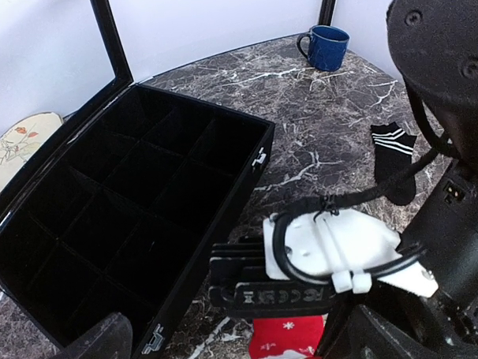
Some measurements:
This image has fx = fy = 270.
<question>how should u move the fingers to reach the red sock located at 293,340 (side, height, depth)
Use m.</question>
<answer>0.06 right, 0.16 down, 0.09 forward</answer>
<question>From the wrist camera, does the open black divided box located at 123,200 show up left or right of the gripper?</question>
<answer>left</answer>
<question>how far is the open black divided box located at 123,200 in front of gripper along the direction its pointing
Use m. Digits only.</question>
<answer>0.20</answer>
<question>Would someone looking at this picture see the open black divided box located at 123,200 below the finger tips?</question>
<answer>no</answer>
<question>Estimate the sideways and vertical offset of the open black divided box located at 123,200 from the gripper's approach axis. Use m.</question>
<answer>0.13 left, 0.05 down</answer>
